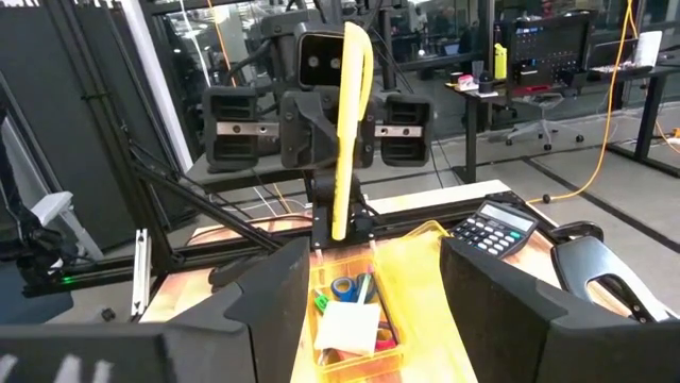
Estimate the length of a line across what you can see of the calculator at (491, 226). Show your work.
Real span ≈ 11.2 cm
Opposite edges: (470, 217), (525, 242)
Span in pixels = √((525 - 470)² + (242 - 217)²) = 60 px
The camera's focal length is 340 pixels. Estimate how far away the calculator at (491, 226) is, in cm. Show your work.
Depth = focal length × real span / span in pixels = 340 × 11.2 / 60 = 63.5 cm
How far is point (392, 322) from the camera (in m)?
0.478
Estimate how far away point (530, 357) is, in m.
0.063
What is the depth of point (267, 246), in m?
0.671
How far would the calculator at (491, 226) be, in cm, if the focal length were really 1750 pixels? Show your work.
Depth = focal length × real span / span in pixels = 1750 × 11.2 / 60 = 326.7 cm
